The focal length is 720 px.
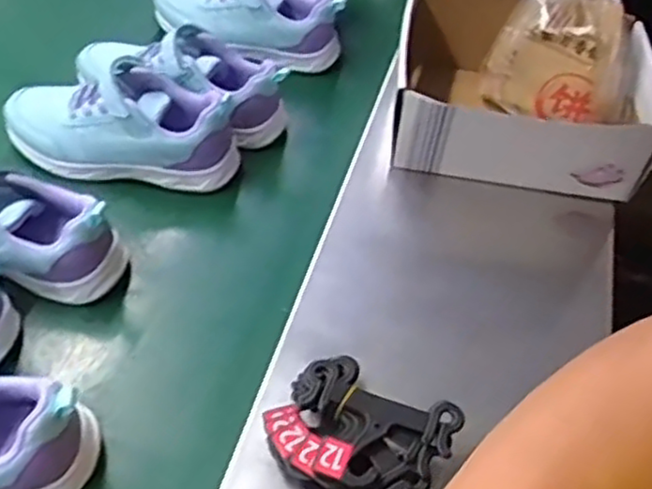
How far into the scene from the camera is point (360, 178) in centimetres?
63.8

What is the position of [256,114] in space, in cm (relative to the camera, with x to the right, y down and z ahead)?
(-6.4, -12.0, 66.7)

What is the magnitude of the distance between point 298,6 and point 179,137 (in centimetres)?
26.3

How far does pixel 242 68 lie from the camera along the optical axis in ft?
2.29

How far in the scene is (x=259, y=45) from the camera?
0.77m

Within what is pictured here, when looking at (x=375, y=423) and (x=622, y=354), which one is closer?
(x=622, y=354)

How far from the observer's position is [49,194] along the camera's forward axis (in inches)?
21.98

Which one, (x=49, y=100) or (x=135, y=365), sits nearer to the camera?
(x=135, y=365)

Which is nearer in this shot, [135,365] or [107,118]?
[135,365]

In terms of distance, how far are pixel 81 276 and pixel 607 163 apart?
44.3 cm

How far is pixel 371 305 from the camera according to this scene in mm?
584

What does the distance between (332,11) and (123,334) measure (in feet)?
1.33

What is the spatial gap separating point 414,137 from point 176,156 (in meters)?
0.21

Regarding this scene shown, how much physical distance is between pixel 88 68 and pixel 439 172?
35.0 centimetres

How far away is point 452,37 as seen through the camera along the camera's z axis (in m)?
0.75

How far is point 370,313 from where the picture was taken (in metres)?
0.58

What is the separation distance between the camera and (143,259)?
1.971 feet

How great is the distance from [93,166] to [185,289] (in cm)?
13.6

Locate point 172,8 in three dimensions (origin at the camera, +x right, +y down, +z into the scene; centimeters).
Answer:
(-16.8, -25.8, 78.8)

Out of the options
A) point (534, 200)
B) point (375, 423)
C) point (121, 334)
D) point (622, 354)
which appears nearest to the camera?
point (622, 354)

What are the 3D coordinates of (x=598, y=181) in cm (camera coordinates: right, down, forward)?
(24.4, -5.6, 63.5)

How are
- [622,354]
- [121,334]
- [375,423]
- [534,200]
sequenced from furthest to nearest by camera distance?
[534,200] → [121,334] → [375,423] → [622,354]

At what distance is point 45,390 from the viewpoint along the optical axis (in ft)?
1.39
